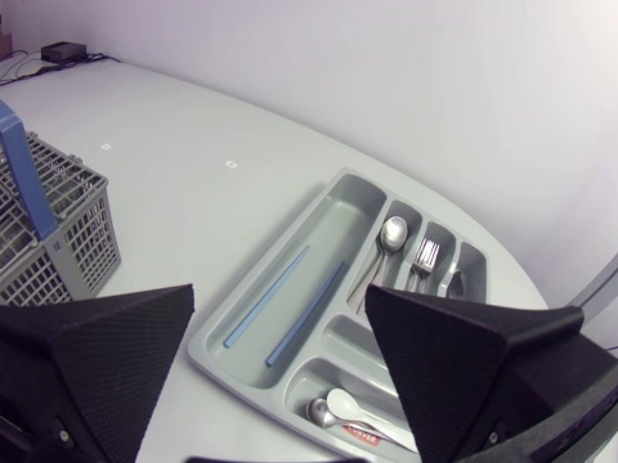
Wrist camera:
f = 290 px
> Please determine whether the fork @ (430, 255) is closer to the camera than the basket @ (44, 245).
No.
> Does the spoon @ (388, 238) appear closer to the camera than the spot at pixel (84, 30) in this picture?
Yes.
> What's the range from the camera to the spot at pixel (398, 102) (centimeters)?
56.6 cm.
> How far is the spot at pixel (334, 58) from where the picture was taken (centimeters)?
55.5 cm.
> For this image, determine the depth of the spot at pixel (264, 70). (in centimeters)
62.3 cm.
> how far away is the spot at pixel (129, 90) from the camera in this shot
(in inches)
22.8 in.
